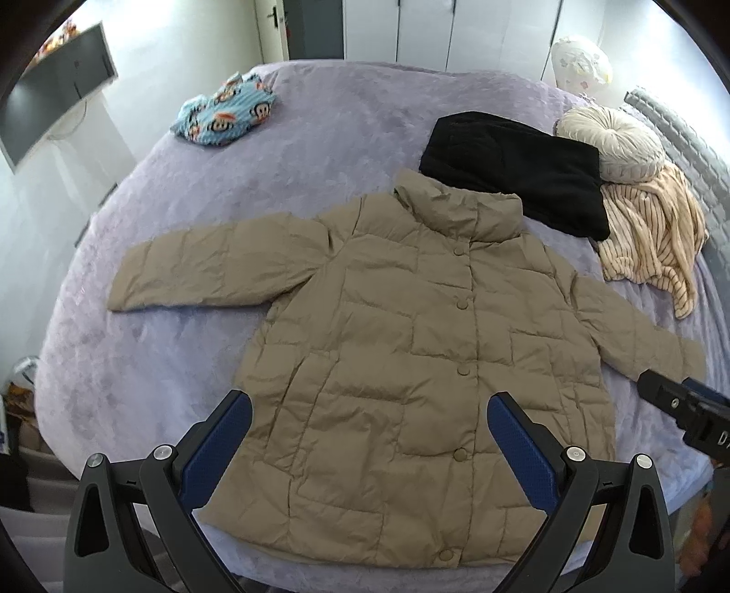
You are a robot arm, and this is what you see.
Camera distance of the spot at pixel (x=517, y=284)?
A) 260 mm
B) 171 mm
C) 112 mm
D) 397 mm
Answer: D
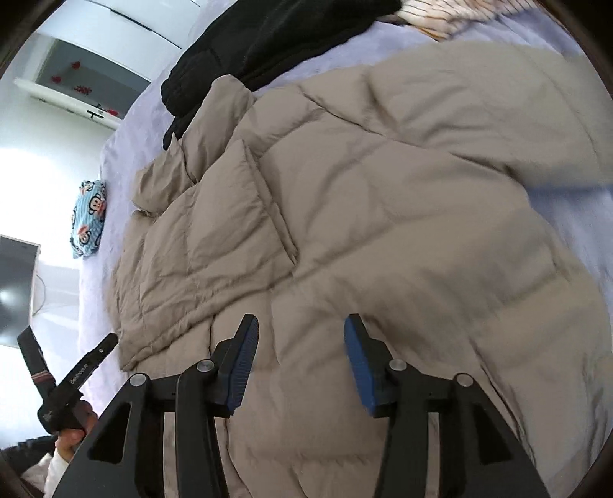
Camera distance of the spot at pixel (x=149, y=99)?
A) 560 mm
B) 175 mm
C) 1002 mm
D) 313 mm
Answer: A
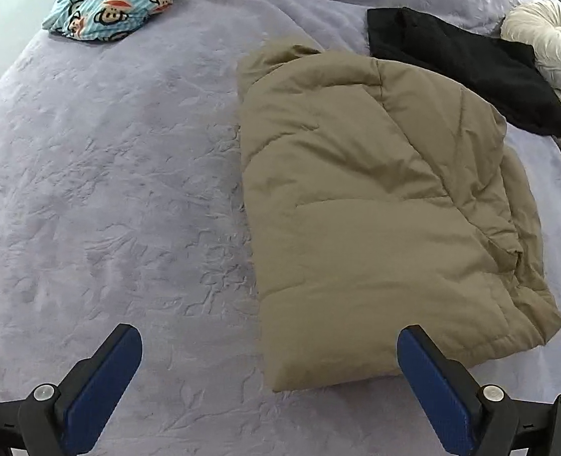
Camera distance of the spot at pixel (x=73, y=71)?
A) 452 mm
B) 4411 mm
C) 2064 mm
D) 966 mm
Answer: A
